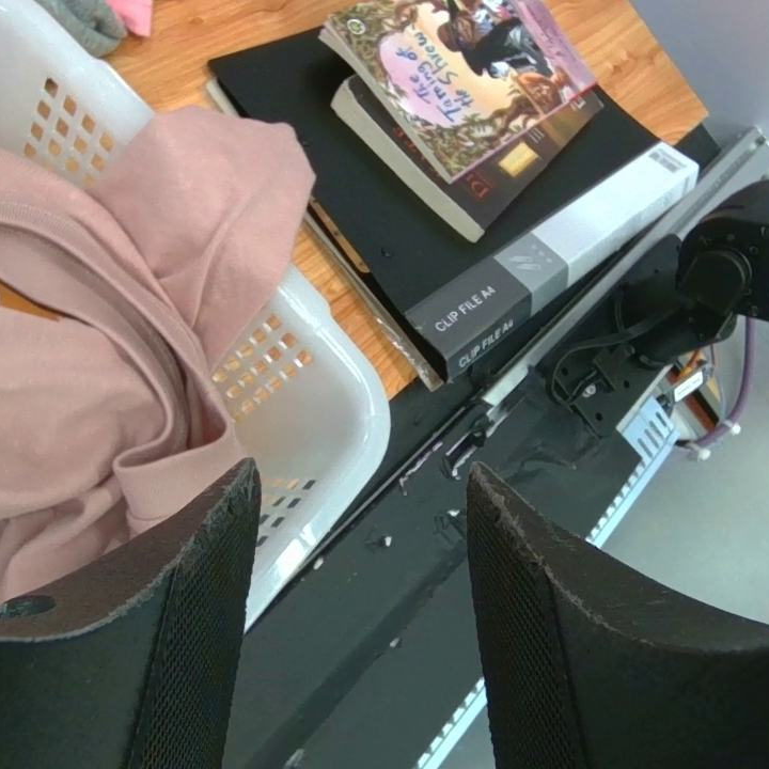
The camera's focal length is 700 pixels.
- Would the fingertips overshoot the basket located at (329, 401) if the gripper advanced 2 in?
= no
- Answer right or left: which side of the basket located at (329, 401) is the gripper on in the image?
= right
